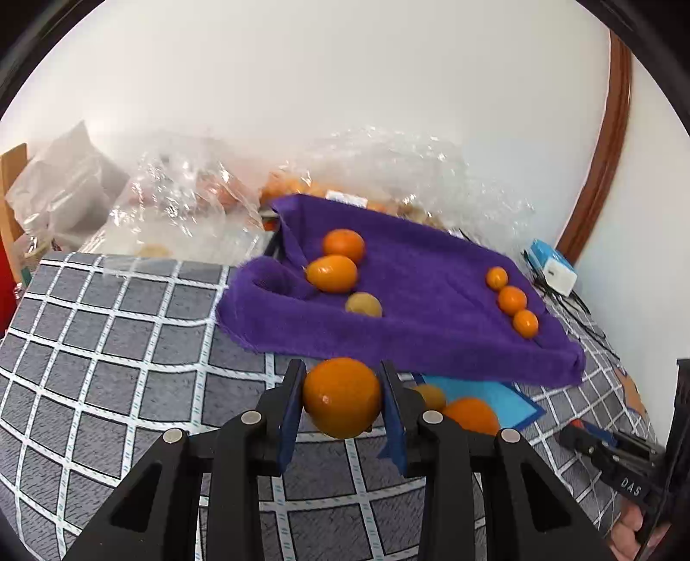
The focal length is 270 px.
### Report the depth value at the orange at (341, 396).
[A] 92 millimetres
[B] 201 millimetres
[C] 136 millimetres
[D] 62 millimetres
[A]

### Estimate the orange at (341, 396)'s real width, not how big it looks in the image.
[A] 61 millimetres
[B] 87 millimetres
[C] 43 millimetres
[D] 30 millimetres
[D]

